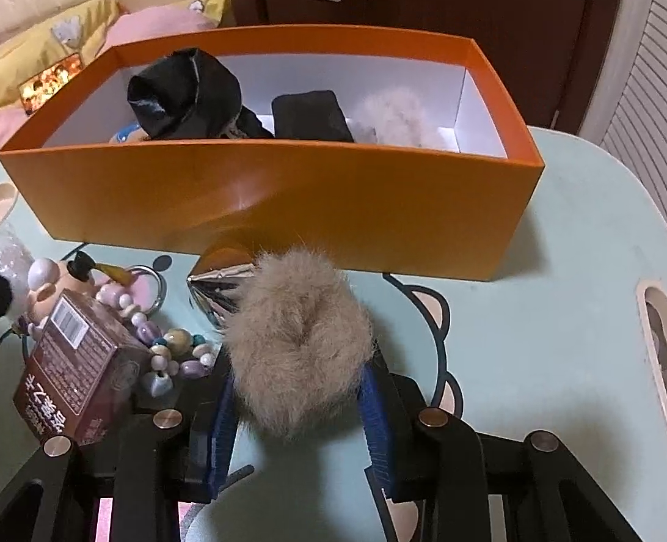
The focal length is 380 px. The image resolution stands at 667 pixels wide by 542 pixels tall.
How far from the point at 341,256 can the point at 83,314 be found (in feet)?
0.343

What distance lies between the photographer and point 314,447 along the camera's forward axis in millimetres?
123

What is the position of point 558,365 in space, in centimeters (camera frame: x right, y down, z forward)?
(9.7, 4.1, 13.8)

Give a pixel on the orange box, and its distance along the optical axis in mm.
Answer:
(275, 202), 135 mm

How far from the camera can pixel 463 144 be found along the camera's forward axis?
0.208 m

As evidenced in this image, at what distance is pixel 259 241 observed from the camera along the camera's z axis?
0.156 meters

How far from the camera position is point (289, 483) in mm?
115

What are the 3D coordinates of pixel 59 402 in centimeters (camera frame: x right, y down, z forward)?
(-9.3, 4.8, 9.9)

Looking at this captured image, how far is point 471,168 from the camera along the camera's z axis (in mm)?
113

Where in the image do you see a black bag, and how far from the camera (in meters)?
[189,98], 0.147 meters

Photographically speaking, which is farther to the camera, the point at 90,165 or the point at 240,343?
the point at 90,165

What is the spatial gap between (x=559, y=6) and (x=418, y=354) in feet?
2.519

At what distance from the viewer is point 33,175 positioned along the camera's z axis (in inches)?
5.26

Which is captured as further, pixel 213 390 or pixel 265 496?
pixel 265 496

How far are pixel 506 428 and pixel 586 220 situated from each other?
13.6 cm

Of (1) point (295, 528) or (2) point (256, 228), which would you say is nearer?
(1) point (295, 528)

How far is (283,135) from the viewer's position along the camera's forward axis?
187 millimetres

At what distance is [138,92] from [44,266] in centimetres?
8.8

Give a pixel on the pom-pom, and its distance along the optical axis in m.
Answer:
(299, 355), 0.103 m

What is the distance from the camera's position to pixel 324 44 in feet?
0.640
